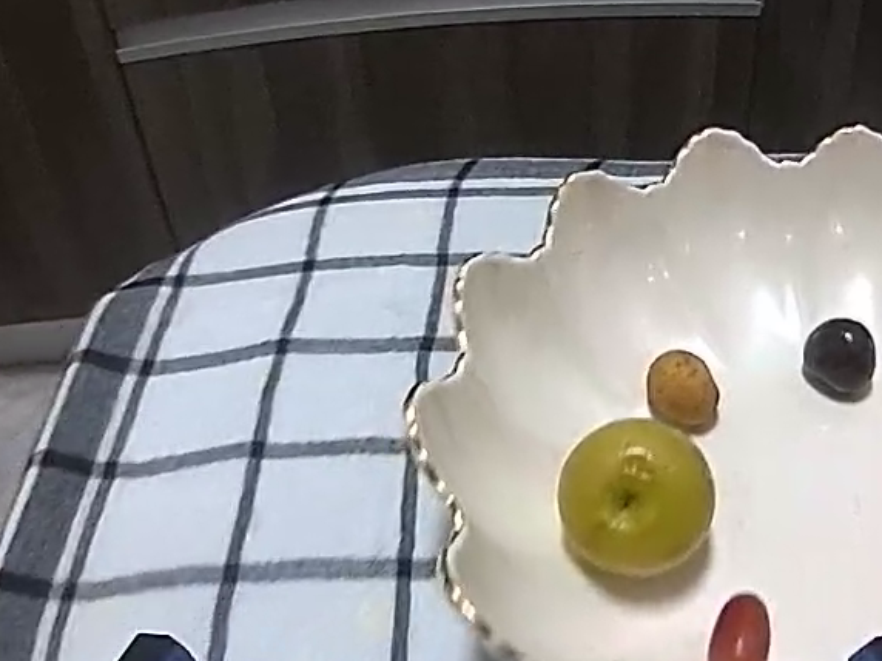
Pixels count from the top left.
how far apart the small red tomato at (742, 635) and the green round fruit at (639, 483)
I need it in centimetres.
5.5 cm.
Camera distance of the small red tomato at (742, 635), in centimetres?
26.8 cm.
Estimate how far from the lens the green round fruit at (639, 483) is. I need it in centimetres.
27.4 cm.
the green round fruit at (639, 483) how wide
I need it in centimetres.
4.7 cm.
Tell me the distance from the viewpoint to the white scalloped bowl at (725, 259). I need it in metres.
0.366 m.
